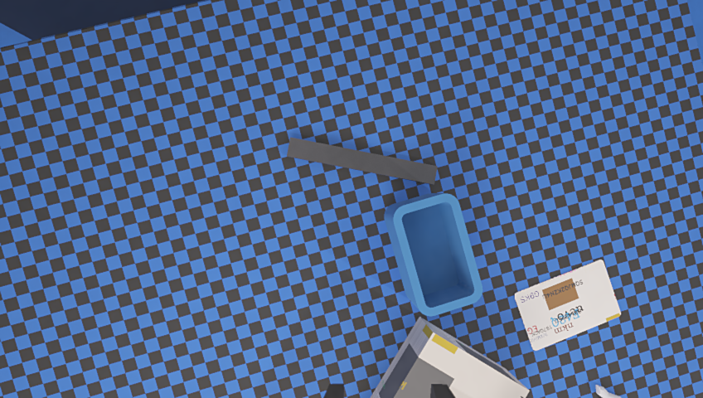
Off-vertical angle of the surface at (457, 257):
0°
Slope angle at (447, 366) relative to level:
0°
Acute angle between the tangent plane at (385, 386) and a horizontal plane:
90°
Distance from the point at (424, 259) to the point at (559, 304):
13 cm
